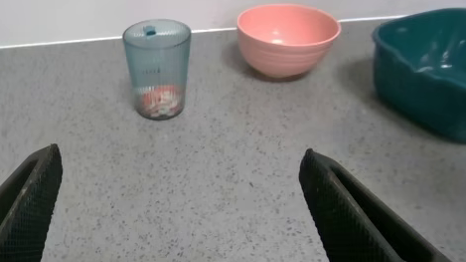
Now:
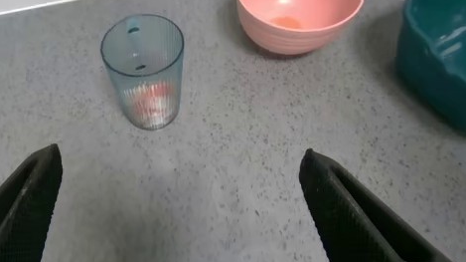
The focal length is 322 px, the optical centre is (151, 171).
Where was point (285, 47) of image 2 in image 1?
[278, 64]
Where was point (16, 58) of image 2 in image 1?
[48, 70]
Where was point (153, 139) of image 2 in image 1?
[158, 127]
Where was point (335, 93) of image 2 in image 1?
[323, 105]
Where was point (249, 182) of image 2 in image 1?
[245, 161]
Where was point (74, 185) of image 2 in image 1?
[81, 154]
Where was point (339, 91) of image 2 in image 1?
[326, 104]
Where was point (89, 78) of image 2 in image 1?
[108, 85]
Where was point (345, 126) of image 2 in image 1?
[333, 127]
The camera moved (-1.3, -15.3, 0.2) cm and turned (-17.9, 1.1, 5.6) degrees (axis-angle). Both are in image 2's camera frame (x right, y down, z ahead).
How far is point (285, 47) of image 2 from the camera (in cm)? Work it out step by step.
Same point in image 1: (278, 64)
Lens distortion: small
Corrected for the turn = (278, 64) rotated by (17.9, -1.1, -5.6) degrees = (275, -79)
Shift in y = -79 - 47 = -126 px
Pixels from centre = -79 - 171 = -250 px
Depth = (focal length * move down - pixels from centre * move ahead) / shift = (322 * (-15.3) - (-250) * 0.2) / (-126) = (-4926.6 - (-50)) / (-126) = -4876.6 / (-126) = 38.7 cm
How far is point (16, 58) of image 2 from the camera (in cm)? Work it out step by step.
Same point in image 1: (48, 70)
Lens distortion: small
Corrected for the turn = (48, 70) rotated by (17.9, -1.1, -5.6) degrees = (7, -44)
Shift in y = -44 - 58 = -102 px
Pixels from centre = -44 - 171 = -215 px
Depth = (focal length * move down - pixels from centre * move ahead) / shift = (322 * (-15.3) - (-215) * 0.2) / (-102) = (-4926.6 - (-43)) / (-102) = -4883.6 / (-102) = 47.9 cm
